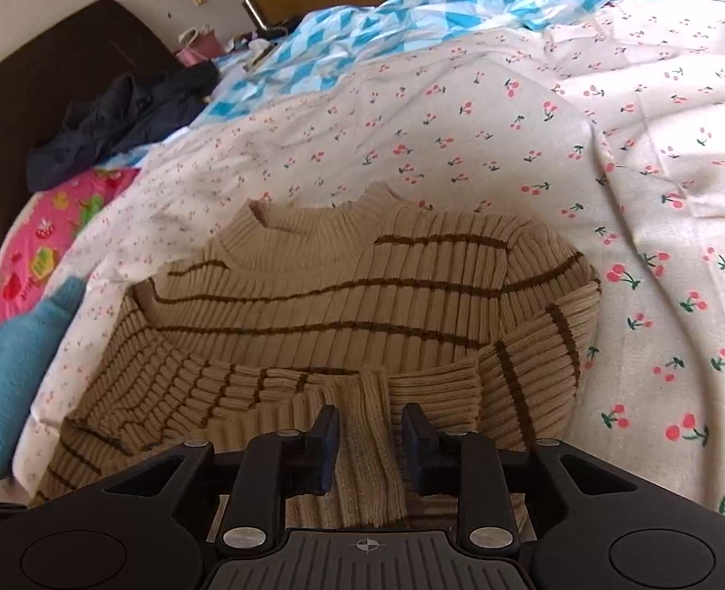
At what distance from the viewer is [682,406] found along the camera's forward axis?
12.4cm

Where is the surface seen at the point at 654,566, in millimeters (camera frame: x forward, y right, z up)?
(40, 42, -38)

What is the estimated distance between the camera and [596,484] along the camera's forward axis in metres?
0.067

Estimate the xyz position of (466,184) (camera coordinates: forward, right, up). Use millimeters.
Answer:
(270, 70, 74)

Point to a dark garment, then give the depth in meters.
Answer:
(125, 114), 0.863 meters

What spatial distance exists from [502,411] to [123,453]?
0.259 metres

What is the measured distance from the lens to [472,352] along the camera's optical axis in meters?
0.188

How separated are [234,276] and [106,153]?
749mm

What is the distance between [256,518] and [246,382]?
17.7 centimetres

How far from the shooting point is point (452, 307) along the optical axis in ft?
0.679

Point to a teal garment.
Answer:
[8, 374]

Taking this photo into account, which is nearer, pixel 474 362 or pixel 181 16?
pixel 474 362

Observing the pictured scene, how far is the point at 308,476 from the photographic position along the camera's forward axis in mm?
87

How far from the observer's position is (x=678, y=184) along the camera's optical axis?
0.175 metres

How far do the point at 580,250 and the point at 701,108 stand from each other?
0.157m

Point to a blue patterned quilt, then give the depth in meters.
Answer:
(425,8), 0.583 meters

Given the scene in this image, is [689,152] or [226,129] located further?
[226,129]

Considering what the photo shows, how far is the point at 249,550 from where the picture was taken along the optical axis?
52mm

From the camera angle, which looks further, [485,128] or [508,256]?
[485,128]

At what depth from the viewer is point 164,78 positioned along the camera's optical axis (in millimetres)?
951
